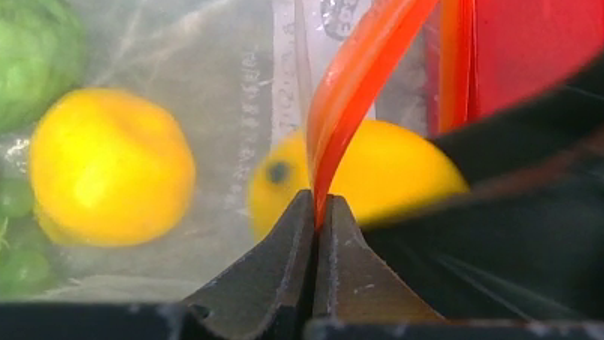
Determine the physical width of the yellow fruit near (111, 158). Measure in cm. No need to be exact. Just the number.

7

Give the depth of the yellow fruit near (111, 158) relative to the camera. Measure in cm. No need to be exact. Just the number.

24

